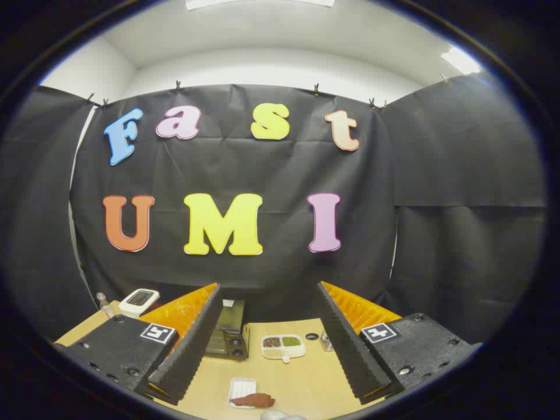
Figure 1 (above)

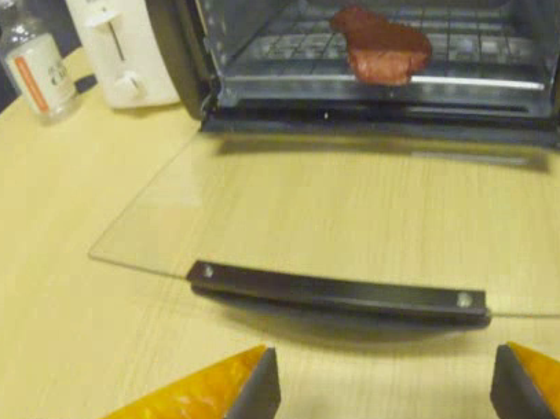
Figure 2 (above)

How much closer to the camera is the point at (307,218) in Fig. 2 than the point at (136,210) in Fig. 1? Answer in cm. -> 41.6
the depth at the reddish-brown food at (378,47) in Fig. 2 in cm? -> 28.5
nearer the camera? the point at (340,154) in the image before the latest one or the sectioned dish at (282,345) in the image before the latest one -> sectioned dish at (282,345) in the image before the latest one
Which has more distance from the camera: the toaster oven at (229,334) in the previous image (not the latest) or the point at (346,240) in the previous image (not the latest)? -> point at (346,240) in the previous image (not the latest)
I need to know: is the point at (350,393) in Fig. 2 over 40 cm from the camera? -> no
